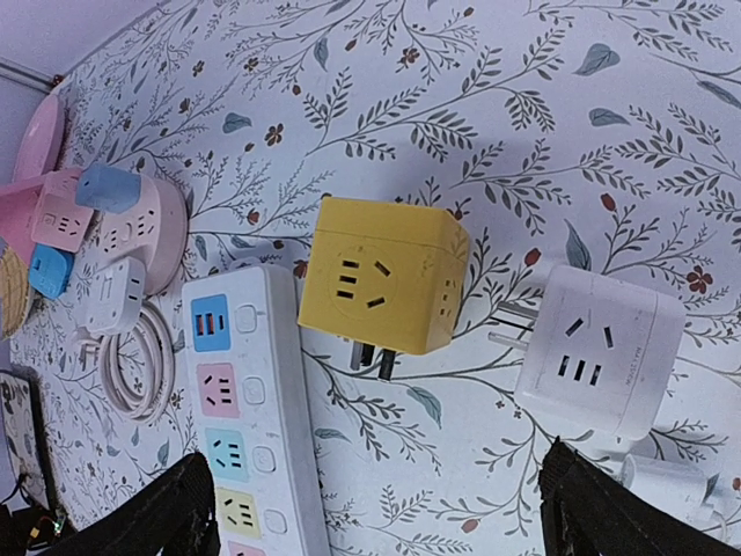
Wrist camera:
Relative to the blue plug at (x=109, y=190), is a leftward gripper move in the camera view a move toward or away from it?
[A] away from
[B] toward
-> [B]
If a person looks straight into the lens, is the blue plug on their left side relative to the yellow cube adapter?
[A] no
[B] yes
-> [A]
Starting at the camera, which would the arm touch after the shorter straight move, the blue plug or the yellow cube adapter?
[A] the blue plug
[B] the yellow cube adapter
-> [B]
